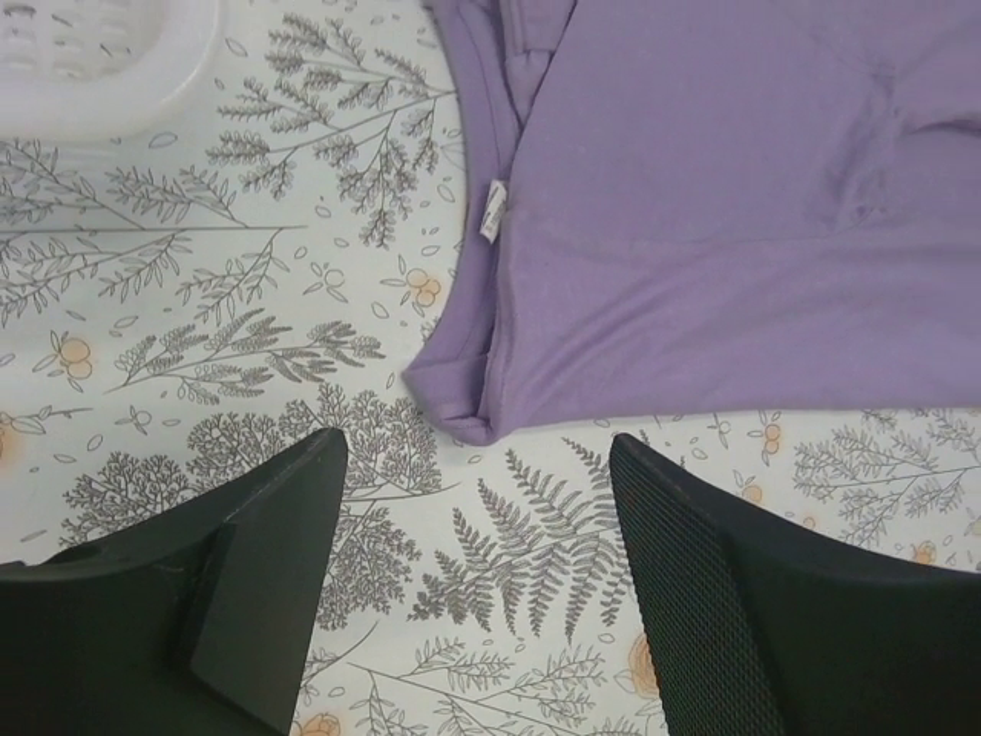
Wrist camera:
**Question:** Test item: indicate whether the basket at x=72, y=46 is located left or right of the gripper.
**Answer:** Left

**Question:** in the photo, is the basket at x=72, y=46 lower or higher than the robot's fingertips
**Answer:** Higher

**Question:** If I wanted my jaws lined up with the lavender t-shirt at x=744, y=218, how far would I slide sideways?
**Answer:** Right 5.6 in

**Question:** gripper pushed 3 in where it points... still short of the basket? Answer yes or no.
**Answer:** Yes

